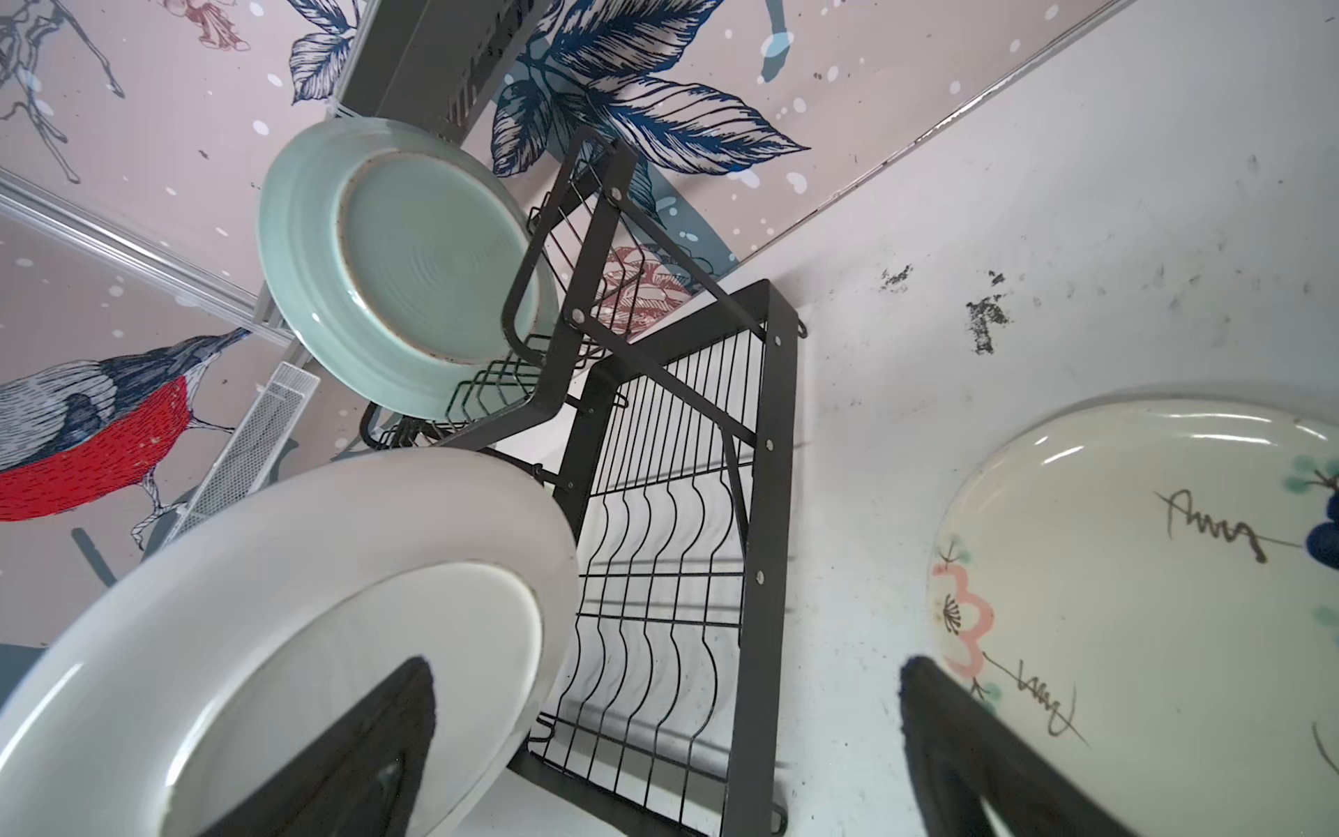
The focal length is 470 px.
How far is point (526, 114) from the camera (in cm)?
52.2
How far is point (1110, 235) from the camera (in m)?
0.309
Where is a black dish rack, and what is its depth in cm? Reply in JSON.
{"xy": [653, 739], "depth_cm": 38.8}
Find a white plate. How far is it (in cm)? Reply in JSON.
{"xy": [1137, 597], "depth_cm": 22.7}
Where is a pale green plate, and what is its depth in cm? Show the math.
Location: (392, 239)
Edges: (304, 344), (480, 164)
Apparent span = sqrt((480 - 304)^2 + (344 - 164)^2) = 252 px
True span: about 17.1 cm
Depth = focal length * true span / apparent span = 470 * 17.1 / 252 = 31.9 cm
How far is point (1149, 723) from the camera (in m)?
0.208
